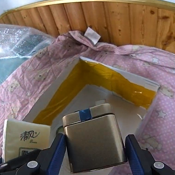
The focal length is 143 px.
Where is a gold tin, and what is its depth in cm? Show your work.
Position in the image: (95, 142)
Endpoints: (86, 109), (99, 169)
Span in the image = sqrt((99 - 86)^2 + (169 - 109)^2) = 61 px
Real span ≈ 5.0 cm
Depth = focal length * real span / span in the image = 143 * 5.0 / 61 = 11.7 cm
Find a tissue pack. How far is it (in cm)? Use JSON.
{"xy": [24, 138], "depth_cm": 12.6}
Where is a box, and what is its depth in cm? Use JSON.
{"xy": [152, 109], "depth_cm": 27.1}
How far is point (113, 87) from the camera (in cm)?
39.0
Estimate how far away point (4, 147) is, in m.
0.11
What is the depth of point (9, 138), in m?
0.12
